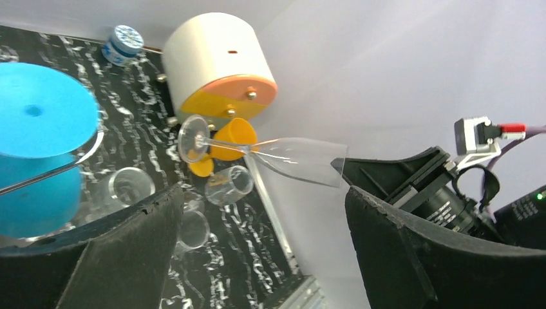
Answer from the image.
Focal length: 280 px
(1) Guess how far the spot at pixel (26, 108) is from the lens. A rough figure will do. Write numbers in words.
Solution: eighteen centimetres
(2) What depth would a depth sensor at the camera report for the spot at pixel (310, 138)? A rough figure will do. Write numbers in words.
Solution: seventy-nine centimetres
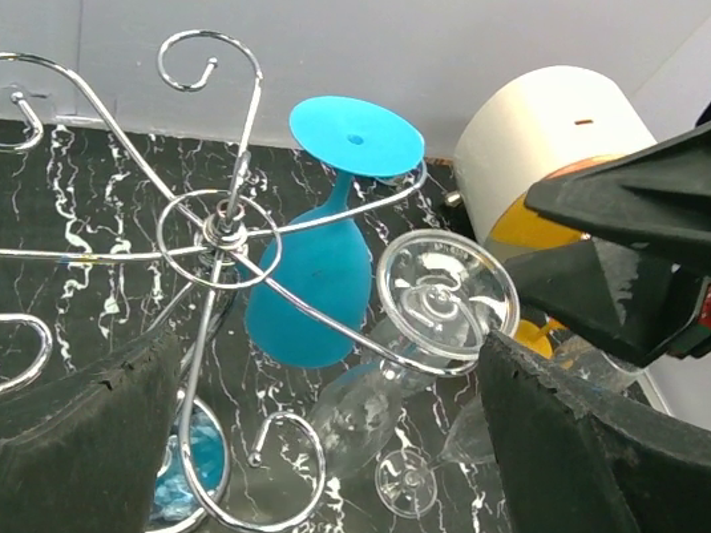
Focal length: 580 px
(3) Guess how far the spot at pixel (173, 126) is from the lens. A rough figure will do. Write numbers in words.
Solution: seventy-three centimetres
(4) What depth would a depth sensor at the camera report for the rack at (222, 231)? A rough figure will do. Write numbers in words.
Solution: twenty-five centimetres
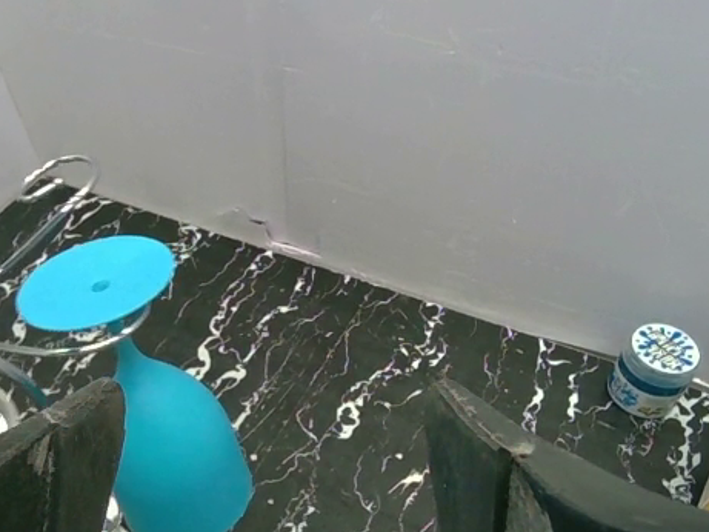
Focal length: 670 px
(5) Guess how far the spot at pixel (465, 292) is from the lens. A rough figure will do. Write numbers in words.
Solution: seventy-five centimetres
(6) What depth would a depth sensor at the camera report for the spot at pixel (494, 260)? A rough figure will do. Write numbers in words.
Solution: seventy-one centimetres
